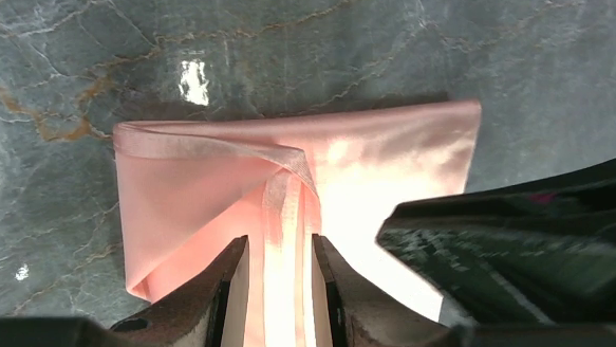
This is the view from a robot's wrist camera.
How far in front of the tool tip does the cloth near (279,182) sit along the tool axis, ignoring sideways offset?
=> 36 mm.
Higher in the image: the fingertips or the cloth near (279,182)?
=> The cloth near (279,182).
